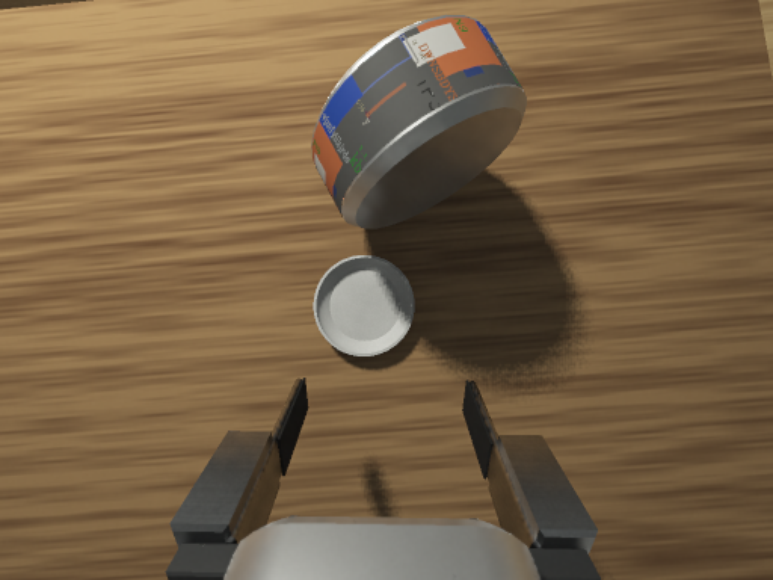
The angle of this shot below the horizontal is 86°.
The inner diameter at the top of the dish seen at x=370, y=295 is 2.0 inches.
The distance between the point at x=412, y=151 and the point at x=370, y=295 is 3.5 inches.
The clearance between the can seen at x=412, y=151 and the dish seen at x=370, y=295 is 0.6 inches.
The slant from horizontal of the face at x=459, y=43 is 18°.
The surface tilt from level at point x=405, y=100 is 15°.
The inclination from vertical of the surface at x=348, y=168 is 39°.
